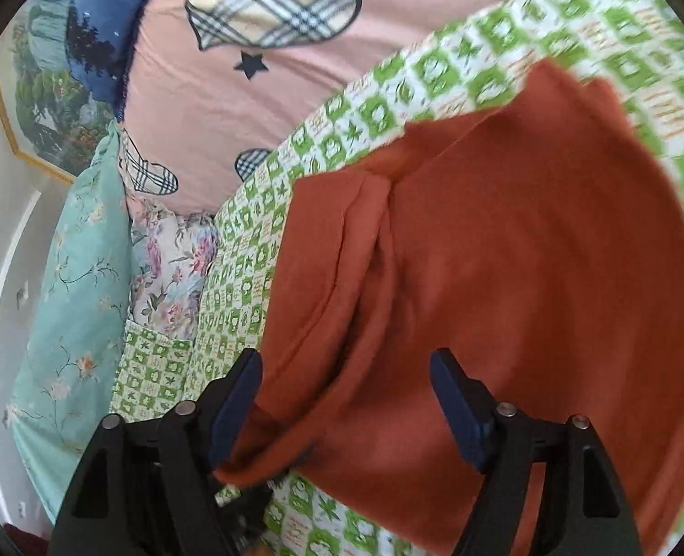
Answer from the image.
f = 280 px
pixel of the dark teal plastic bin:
Not in the image.
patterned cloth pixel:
x=394, y=91
